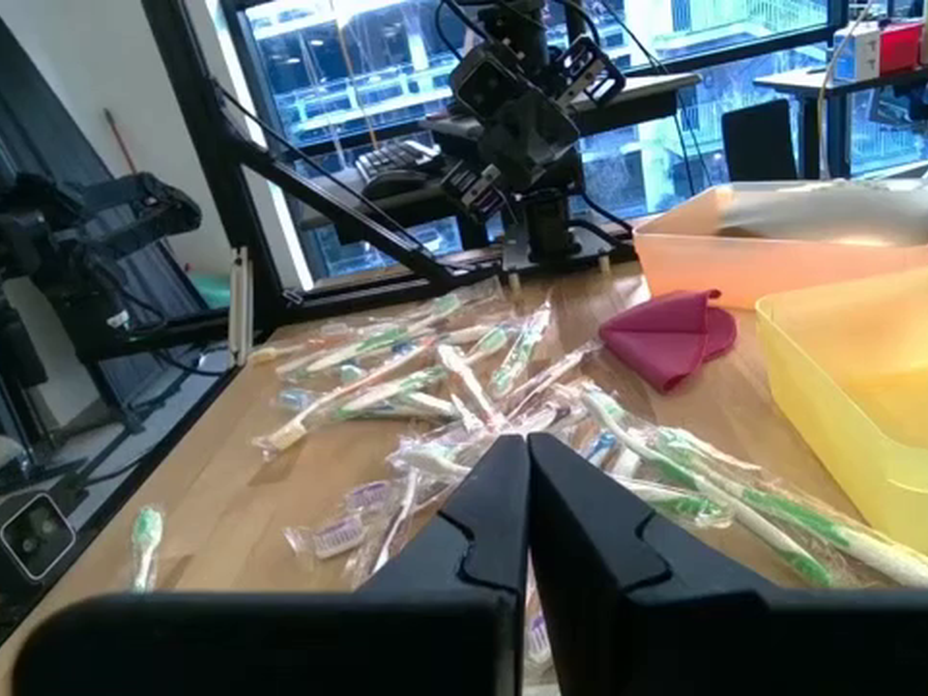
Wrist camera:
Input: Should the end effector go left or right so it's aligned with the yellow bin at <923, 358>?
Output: Right.
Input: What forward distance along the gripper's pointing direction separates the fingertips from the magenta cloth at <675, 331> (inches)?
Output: 15.3 in.
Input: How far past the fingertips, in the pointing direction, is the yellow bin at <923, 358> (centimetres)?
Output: 28.4 cm.
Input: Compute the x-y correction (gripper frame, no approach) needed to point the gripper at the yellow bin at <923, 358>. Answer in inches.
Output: Right by 11.2 in / down by 3.7 in.
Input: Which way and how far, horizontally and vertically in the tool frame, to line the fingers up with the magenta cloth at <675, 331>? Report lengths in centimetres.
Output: Right by 15.3 cm / down by 11.2 cm.
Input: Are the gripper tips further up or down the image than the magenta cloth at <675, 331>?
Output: Down.
